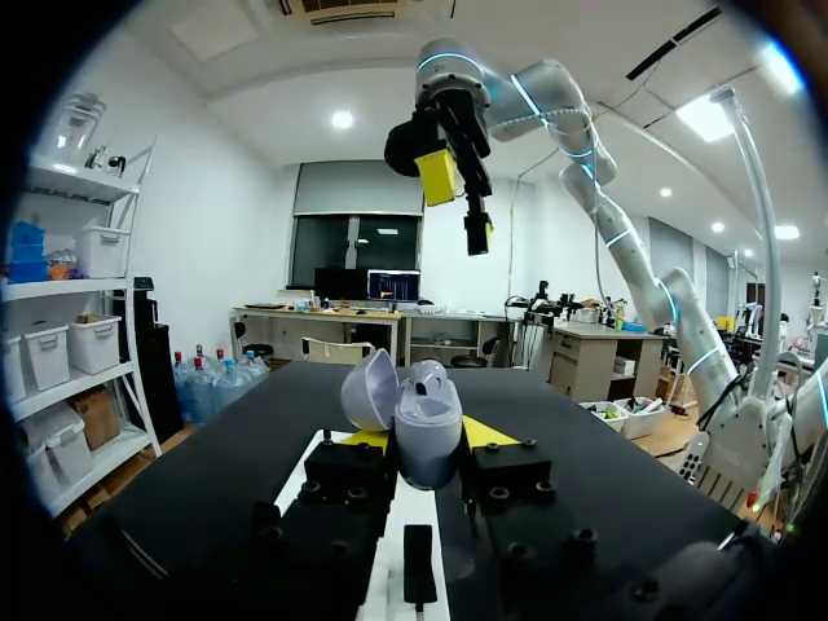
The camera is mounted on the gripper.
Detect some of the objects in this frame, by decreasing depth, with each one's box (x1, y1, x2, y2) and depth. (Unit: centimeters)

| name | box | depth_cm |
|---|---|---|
| computer monitor | [367, 269, 420, 303] | 270.0 |
| computer monitor | [314, 268, 367, 300] | 262.9 |
| wooden desk | [232, 307, 402, 365] | 216.3 |
| white storage bin | [580, 401, 629, 432] | 152.4 |
| beige chair | [301, 336, 375, 365] | 146.1 |
| plastic water bottle | [215, 360, 248, 411] | 130.3 |
| white storage bin | [615, 397, 669, 439] | 126.4 |
| plastic water bottle | [188, 357, 215, 424] | 122.4 |

